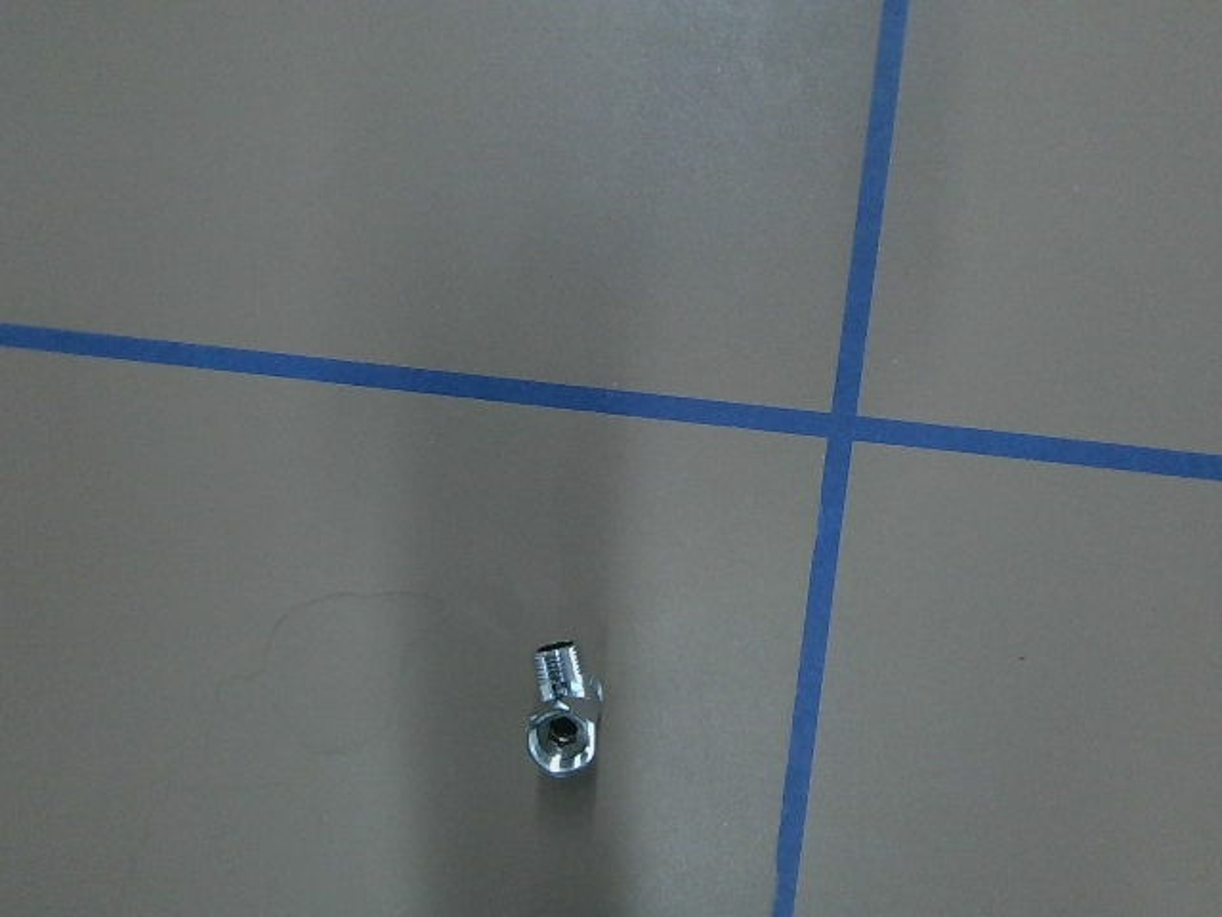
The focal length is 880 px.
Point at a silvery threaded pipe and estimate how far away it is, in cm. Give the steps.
Position in the image: (562, 726)
Edges: (558, 777), (572, 642)
Apparent size = √((572 - 558)² + (777 - 642)²) = 136 px
True size ≈ 4.8 cm
Depth = focal length · true size / apparent size = 880 · 4.8 / 136 = 31.1 cm
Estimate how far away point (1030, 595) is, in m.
0.351
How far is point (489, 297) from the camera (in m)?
0.366
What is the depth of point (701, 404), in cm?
36.0
